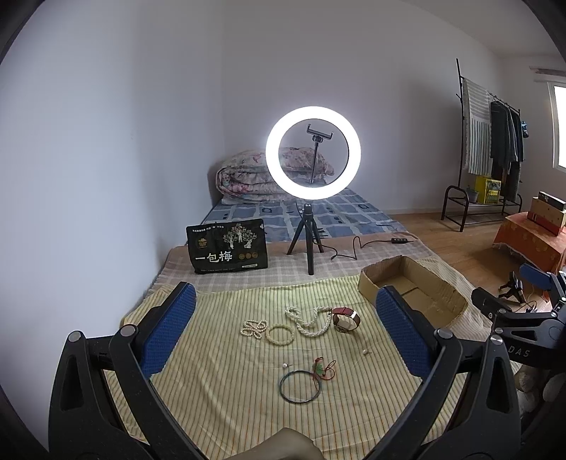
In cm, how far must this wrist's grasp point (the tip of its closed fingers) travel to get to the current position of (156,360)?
8.7

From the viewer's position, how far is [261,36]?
133.2 cm

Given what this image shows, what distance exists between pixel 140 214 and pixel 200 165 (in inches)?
25.24

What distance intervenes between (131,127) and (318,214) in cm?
94.4

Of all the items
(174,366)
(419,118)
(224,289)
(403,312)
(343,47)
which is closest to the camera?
(403,312)

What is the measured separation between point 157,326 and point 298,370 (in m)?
0.344

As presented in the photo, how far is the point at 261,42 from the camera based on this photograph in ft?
4.449

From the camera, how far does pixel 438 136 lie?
1.689 m

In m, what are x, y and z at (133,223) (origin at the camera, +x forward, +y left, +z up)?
(0.498, 0.413, -0.001)

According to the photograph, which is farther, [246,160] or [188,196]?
[246,160]

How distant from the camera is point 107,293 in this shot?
0.349 metres

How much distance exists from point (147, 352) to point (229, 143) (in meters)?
1.809

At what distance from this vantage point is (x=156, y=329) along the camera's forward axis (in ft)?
0.226

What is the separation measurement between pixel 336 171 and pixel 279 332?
5.376ft

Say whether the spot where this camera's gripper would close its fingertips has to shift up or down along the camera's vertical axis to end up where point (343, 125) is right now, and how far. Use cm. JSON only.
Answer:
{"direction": "up", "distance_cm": 28.9}

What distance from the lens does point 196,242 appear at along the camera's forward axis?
60.3 centimetres

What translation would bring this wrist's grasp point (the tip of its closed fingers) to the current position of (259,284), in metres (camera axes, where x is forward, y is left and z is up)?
(0.445, 0.066, -0.132)

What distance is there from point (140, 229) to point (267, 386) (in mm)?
520

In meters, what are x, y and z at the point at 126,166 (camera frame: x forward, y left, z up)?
(0.455, 0.417, 0.151)

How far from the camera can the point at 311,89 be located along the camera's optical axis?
154.7cm

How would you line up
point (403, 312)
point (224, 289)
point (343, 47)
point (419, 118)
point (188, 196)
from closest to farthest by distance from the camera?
point (403, 312), point (224, 289), point (188, 196), point (343, 47), point (419, 118)

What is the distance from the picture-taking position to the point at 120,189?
432 mm

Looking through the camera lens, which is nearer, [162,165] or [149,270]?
[149,270]

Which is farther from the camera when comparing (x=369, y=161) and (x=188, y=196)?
(x=369, y=161)

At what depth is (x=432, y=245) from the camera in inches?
53.45

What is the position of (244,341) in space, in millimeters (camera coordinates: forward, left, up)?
(389, 79, -239)

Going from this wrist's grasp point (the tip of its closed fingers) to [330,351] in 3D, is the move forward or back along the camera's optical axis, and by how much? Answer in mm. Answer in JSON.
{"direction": "forward", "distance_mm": 228}
